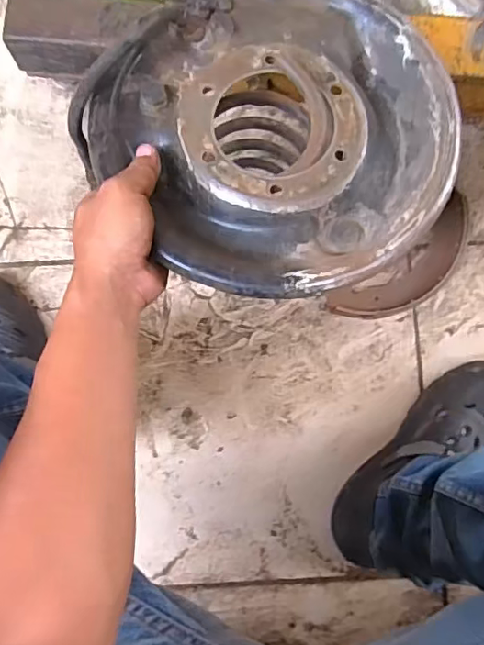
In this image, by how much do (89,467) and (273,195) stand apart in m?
0.23

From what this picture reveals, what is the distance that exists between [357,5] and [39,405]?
15.12 inches

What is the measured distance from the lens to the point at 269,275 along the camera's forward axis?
38.9 centimetres

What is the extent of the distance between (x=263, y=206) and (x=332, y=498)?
1.395ft

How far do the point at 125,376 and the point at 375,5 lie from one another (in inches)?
13.64

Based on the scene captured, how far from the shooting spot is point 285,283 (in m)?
0.39

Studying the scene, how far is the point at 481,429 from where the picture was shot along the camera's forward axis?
0.65 metres

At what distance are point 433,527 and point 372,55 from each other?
41.8cm

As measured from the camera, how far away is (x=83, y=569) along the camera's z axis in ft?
0.90

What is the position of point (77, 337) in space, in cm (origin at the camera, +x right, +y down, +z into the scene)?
(-10.0, 0.9, 33.7)

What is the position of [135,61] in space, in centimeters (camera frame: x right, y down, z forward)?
(-8.3, -20.3, 43.5)

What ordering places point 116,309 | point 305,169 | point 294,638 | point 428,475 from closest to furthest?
point 116,309
point 305,169
point 428,475
point 294,638

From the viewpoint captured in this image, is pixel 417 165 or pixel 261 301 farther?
pixel 261 301

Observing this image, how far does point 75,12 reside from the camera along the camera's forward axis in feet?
1.90

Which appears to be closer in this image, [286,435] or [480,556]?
[480,556]

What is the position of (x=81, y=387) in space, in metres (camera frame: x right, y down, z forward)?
(-0.094, 0.038, 0.322)

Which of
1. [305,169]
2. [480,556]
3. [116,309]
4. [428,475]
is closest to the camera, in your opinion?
[116,309]

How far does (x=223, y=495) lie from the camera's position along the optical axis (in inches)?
27.14

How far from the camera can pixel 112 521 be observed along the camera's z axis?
292 millimetres

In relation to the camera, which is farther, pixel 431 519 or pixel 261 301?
pixel 261 301

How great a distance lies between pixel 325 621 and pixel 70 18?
0.73 metres

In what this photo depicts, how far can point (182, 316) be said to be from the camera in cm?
71.3

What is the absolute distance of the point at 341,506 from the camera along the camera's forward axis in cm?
67.3
